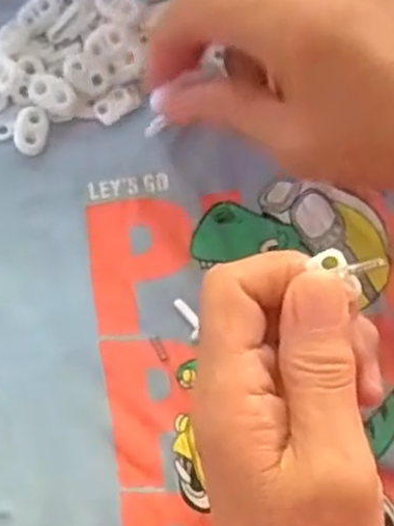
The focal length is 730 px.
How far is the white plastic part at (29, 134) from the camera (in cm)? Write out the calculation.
Edges: (31, 106), (31, 156)
Actual span ≈ 2.3 cm
Span in the image = 156 − 106 = 50 px
Depth = focal length × actual span ÷ span in the image = 730 × 2.3 ÷ 50 = 33.6 cm
